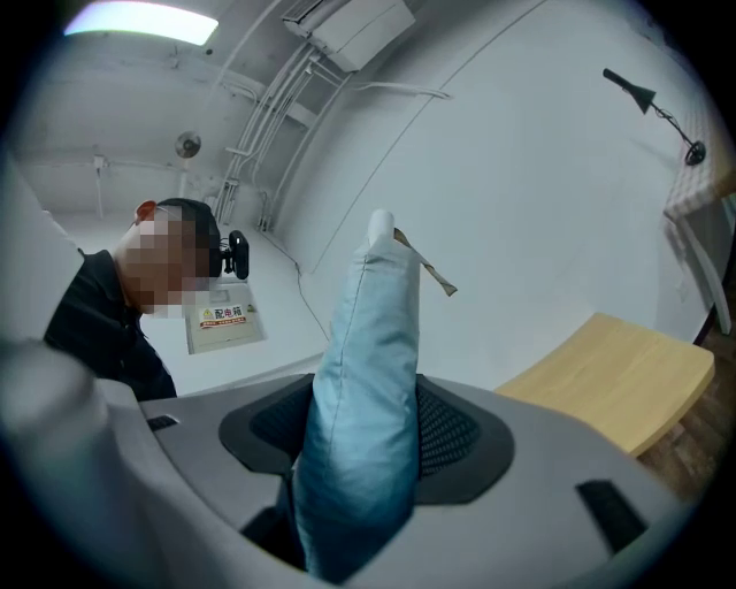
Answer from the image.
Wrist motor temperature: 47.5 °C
1. The point at [412, 205] from the sign at [223, 319], distance?
131.1 cm
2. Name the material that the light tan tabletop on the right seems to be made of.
It seems to be made of wood or a wood-look board.
3. What's the distance from my viewpoint to the point at [412, 205]?
90.1 cm
4. Find the distance between the sign at [223, 319] and the camera.
89.2 cm
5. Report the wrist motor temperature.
The wrist motor temperature is 47.5 °C.
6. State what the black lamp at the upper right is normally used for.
It is normally used to light up a work area.
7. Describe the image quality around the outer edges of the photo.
Dark, blurry and distorted by a fisheye lens.
